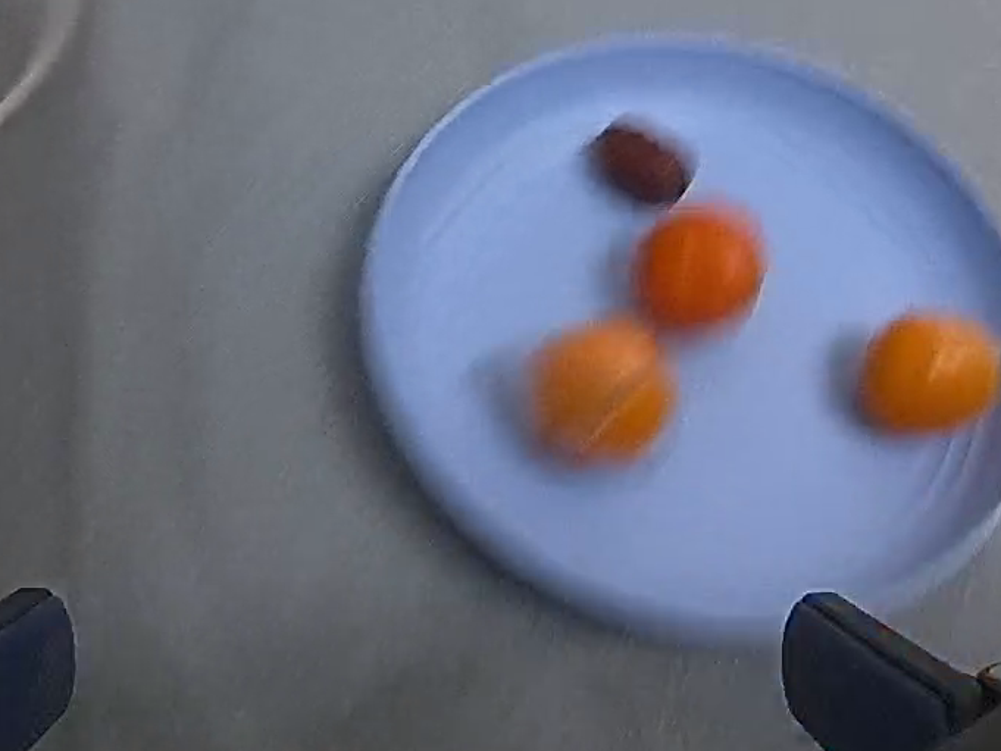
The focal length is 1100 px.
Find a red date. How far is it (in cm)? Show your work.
Location: (641, 162)
Opposite edges: (594, 138), (686, 190)
Size in pixels = sqrt((686 - 594)^2 + (190 - 138)^2) = 106 px
Real size ≈ 3.3 cm
Depth = focal length * real size / size in pixels = 1100 * 3.3 / 106 = 34.2 cm
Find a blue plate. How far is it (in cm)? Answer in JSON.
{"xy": [469, 475], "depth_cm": 28.7}
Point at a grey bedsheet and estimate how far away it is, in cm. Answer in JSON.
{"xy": [175, 268], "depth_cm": 33.3}
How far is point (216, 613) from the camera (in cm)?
27.7
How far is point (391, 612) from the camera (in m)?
0.28
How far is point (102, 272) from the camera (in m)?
0.33
